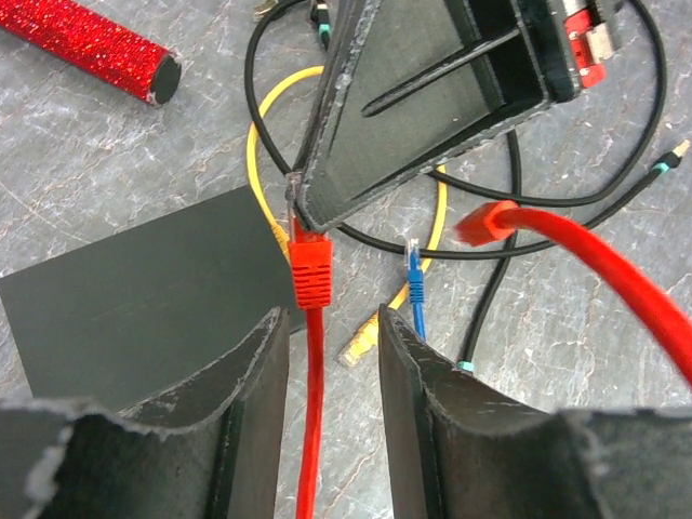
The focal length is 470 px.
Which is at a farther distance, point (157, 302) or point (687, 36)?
point (687, 36)

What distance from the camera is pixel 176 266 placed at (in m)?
0.283

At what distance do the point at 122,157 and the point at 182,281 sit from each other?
0.369 feet

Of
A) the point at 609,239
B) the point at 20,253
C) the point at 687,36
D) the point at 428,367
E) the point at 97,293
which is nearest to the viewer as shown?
the point at 428,367

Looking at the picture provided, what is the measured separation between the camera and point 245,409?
0.075 metres

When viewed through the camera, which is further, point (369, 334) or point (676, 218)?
point (676, 218)

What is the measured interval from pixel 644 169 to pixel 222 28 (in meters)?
0.366

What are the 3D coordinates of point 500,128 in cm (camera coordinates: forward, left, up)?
(13.7, -4.5, 3.8)

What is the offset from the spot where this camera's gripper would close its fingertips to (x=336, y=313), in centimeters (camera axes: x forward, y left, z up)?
(16.5, 0.3, -1.7)

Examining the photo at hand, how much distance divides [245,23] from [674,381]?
424mm

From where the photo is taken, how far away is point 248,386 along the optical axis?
8.6 centimetres

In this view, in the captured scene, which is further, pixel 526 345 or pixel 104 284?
pixel 526 345

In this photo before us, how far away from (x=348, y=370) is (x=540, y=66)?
0.721 ft

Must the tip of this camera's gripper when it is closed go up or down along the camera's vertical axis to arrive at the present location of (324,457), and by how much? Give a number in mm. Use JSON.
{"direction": "down", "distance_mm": 103}

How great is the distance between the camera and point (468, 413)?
0.071 meters

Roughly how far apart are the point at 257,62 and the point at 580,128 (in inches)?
10.70

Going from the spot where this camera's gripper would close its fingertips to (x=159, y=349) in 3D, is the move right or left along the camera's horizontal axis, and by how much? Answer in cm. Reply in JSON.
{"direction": "left", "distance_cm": 10.3}

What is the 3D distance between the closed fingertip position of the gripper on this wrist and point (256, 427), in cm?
6.9

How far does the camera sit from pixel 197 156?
13.17 inches

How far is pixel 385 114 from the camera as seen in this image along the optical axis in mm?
138

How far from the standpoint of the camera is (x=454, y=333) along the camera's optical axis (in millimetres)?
323

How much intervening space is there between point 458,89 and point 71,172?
282 millimetres

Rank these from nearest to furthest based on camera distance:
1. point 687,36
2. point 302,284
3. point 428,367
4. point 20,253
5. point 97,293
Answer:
1. point 428,367
2. point 302,284
3. point 97,293
4. point 20,253
5. point 687,36

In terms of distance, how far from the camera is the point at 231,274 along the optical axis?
28.7 cm

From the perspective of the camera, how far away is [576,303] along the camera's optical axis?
13.54 inches

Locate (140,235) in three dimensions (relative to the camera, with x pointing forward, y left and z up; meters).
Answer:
(0.285, 0.126, 0.015)

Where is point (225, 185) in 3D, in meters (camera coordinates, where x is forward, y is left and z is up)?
(0.331, 0.085, 0.052)
